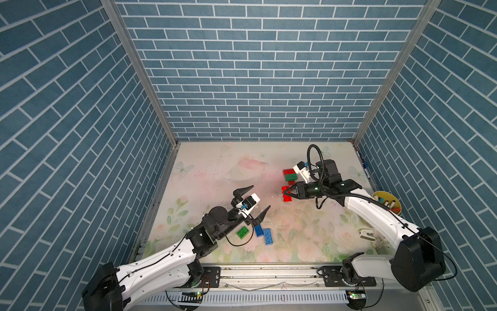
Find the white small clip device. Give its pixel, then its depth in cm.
(364, 233), 84.4 cm
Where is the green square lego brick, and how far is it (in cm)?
(242, 233), 85.2 cm
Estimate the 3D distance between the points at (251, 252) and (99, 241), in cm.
56.4
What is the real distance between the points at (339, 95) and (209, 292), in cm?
109.3
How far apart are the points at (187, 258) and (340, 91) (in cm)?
100.7
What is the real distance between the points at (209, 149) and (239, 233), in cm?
57.4
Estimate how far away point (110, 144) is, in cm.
72.5
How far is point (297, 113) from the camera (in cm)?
110.6
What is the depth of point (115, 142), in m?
0.750
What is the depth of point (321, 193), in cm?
69.0
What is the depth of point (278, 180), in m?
1.052
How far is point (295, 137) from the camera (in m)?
1.261
